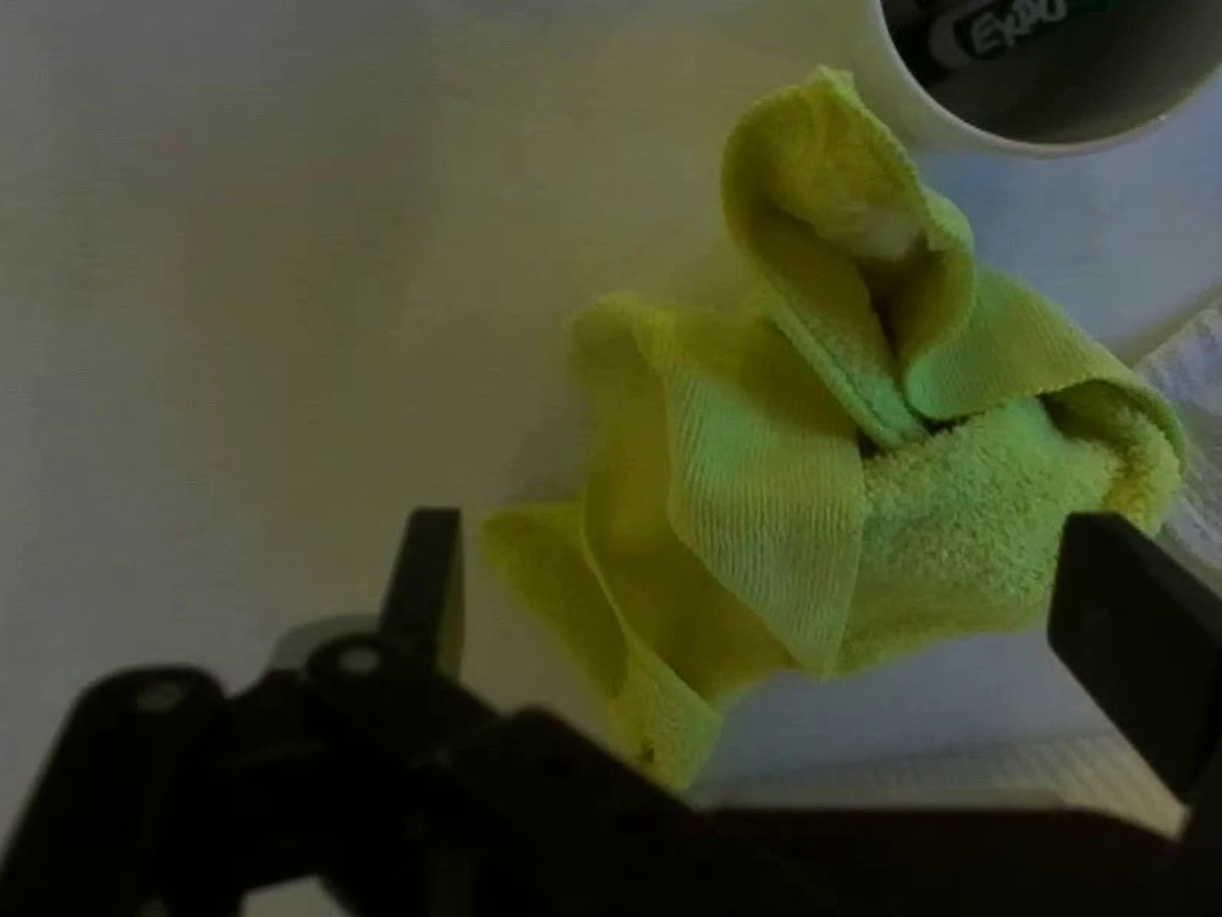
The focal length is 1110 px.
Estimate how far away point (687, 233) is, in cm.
35.6
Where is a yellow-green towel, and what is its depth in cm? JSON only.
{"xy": [837, 509], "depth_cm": 26.7}
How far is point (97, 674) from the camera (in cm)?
41.2
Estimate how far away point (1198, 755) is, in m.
0.13
